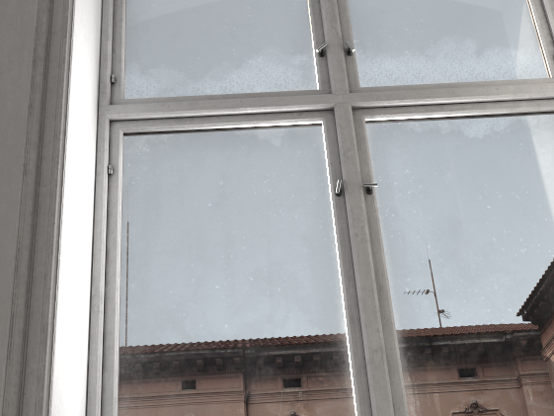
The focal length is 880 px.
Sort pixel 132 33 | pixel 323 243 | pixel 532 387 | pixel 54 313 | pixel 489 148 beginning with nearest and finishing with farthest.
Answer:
pixel 54 313 → pixel 532 387 → pixel 323 243 → pixel 489 148 → pixel 132 33

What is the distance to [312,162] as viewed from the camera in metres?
3.13

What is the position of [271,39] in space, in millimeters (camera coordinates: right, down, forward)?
(-23, -659, 3396)

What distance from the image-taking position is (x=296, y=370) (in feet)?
9.07

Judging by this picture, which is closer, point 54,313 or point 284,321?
point 54,313

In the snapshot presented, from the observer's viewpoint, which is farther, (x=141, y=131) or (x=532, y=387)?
(x=141, y=131)

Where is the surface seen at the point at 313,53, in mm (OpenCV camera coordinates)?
(141, -595, 3363)

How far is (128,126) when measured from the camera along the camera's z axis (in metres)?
3.17

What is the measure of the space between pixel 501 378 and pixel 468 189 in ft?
2.24

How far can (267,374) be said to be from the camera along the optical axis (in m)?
2.76

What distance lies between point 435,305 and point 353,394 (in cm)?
41

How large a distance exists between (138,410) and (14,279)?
65 cm

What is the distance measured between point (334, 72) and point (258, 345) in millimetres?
1086

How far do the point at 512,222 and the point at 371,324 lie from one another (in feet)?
2.11

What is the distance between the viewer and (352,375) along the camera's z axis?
2.75 m

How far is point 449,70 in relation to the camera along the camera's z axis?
333cm

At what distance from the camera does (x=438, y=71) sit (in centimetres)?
333

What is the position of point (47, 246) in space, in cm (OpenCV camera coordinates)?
(-62, 10, 238)

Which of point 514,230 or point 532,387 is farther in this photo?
point 514,230

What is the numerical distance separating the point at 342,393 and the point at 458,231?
703mm

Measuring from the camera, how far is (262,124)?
10.5 ft

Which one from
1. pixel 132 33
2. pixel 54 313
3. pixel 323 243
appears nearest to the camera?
pixel 54 313

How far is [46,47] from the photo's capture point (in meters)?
2.70
